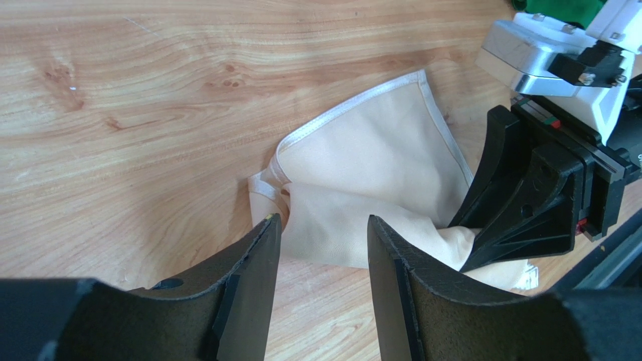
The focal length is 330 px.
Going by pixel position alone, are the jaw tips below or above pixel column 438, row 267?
Above
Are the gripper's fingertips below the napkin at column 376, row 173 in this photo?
Yes
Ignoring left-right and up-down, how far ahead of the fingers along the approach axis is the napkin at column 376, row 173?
About 9.2 cm
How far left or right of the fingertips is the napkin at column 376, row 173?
4.1 cm to the right
